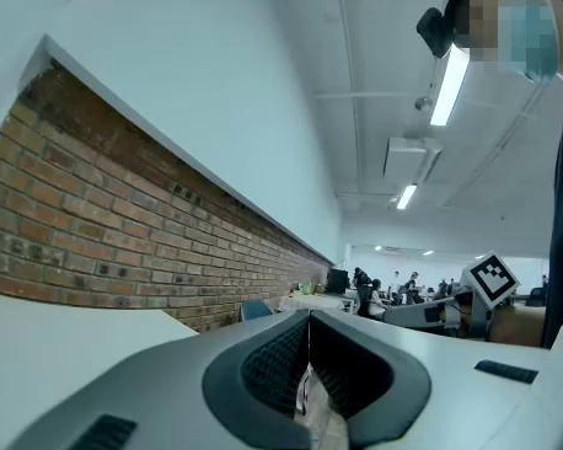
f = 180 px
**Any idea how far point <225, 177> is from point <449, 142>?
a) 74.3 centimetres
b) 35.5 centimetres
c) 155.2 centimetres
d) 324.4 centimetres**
d

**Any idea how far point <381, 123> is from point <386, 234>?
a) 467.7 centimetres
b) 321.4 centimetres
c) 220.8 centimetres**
b

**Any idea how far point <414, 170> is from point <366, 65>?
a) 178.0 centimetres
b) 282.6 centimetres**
a

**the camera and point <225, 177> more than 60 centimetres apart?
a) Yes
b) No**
a

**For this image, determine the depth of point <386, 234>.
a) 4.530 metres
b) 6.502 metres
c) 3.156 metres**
a

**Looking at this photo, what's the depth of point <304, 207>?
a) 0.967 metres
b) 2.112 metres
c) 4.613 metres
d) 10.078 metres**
b

